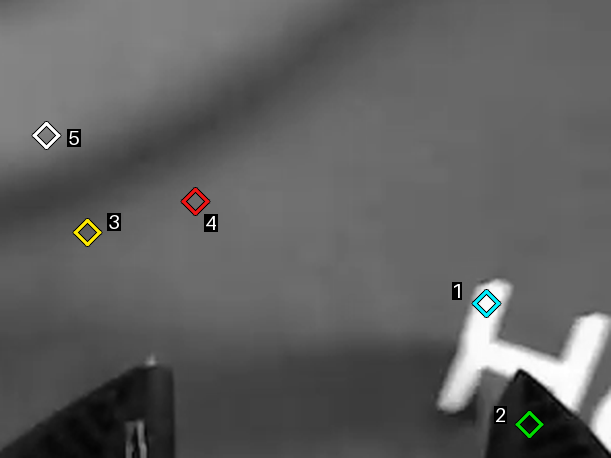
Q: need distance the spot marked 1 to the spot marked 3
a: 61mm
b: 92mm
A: a: 61mm
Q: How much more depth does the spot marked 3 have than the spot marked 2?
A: 25mm
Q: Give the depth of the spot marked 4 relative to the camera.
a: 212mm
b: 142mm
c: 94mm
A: b: 142mm
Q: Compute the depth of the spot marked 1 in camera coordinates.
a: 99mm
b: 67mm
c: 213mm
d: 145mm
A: d: 145mm
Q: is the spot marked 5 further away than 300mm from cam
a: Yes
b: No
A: b: No
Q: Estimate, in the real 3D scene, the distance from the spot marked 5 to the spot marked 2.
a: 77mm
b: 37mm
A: a: 77mm
